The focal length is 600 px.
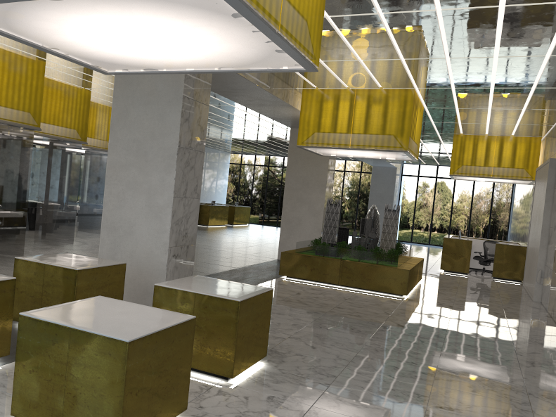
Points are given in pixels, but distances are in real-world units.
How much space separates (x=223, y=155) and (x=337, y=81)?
3408 cm

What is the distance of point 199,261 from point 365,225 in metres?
5.86

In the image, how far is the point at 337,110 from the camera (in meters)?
18.9

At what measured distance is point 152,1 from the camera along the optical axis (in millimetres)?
5074

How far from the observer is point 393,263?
19188 mm

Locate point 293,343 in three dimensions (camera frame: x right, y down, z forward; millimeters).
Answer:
(228, 2388, 11151)

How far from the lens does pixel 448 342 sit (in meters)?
13.4

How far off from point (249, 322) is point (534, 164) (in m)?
22.1

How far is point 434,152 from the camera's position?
38.5 m

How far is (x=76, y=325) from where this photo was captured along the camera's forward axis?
18.0ft

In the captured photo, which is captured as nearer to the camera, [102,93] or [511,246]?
[102,93]

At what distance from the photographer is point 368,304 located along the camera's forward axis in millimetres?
16770

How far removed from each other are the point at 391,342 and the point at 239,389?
201 inches

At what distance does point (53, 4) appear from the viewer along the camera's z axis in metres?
5.20

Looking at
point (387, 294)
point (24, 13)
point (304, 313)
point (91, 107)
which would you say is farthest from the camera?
point (91, 107)

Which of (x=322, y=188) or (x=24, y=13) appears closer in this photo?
(x=24, y=13)

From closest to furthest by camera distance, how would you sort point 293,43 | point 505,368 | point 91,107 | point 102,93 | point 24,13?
1. point 24,13
2. point 293,43
3. point 505,368
4. point 102,93
5. point 91,107

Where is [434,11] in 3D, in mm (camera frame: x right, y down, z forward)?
(2510, -3307, 11167)

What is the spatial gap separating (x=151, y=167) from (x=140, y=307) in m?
5.62

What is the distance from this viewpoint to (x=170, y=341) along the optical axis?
612cm

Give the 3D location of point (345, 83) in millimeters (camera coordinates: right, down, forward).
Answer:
(1799, -3514, 17994)

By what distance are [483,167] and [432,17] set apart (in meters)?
17.8

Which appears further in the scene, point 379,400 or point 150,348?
point 379,400
